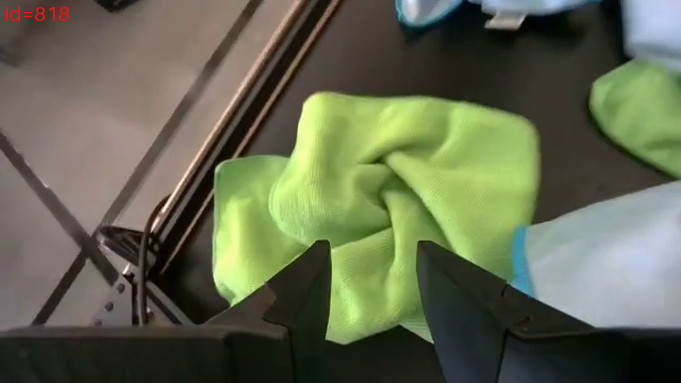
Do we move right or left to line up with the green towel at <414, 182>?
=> right
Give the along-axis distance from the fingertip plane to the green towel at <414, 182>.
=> about 130mm
